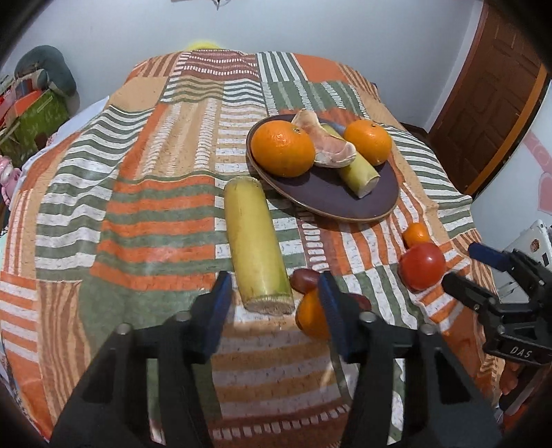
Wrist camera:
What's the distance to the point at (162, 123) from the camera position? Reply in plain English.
24.3 centimetres or so.
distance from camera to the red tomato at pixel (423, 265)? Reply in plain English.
It's 15.8 centimetres away.
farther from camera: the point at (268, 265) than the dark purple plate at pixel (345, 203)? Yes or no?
no
